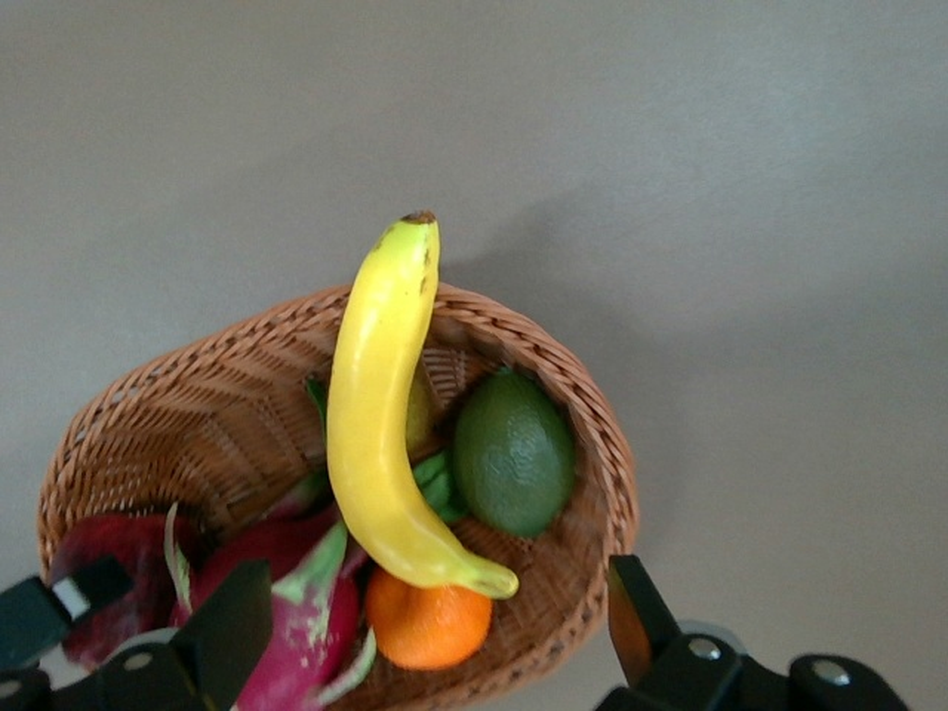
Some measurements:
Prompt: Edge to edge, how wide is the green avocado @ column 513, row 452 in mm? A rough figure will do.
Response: roughly 73 mm

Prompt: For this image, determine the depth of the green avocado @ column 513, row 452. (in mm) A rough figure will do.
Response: Approximately 284 mm.

